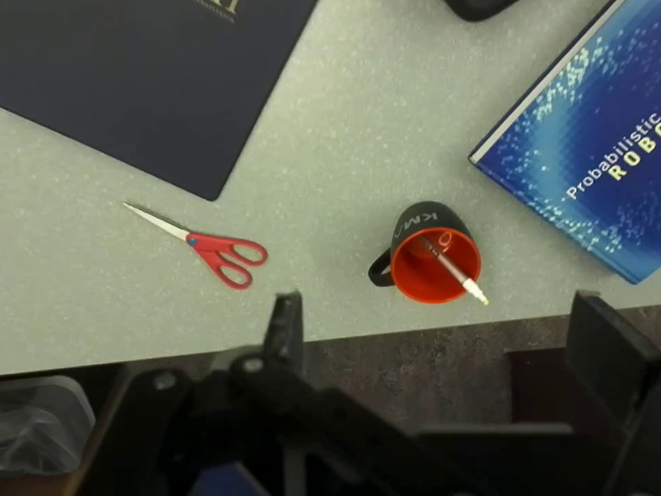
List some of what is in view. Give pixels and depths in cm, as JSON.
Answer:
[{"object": "mug", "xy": [438, 215], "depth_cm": 51.0}, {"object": "light-grey table", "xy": [341, 159], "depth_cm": 54.3}]

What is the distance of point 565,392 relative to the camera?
1.359 metres

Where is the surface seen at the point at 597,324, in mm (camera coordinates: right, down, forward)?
(76, 22, 143)

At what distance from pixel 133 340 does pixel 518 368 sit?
128.0 cm

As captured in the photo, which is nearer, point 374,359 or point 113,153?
point 113,153

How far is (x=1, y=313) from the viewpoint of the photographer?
681mm

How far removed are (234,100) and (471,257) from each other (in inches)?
11.39

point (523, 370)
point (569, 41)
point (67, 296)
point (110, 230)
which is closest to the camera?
point (569, 41)

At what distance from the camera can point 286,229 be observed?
1.930ft

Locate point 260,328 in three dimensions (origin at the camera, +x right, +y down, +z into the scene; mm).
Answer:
(-91, 106, 662)

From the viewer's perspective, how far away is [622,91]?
1.499 ft

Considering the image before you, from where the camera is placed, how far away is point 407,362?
1.648m

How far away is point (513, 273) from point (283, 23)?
376 mm

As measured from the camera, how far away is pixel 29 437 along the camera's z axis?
1361 millimetres

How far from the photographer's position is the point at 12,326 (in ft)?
2.272

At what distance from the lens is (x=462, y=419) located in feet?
5.718

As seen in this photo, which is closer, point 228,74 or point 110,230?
point 228,74

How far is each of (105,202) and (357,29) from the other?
13.53 inches
